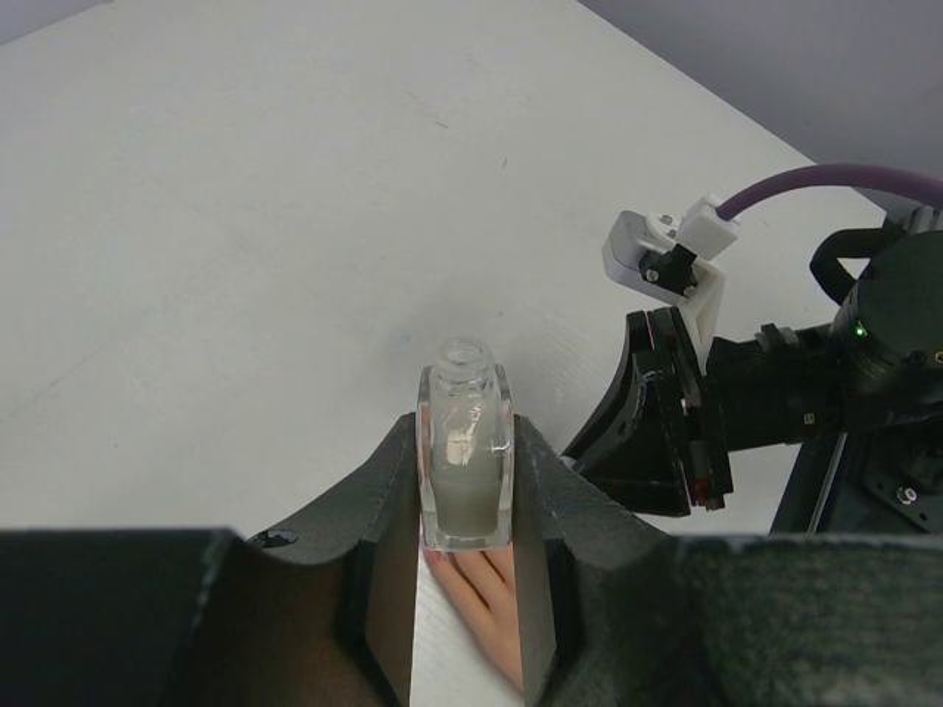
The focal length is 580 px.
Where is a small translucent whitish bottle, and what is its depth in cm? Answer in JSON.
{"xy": [463, 419], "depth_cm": 12.5}
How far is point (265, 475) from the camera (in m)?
0.359
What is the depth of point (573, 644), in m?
0.060
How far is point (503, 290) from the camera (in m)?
0.464
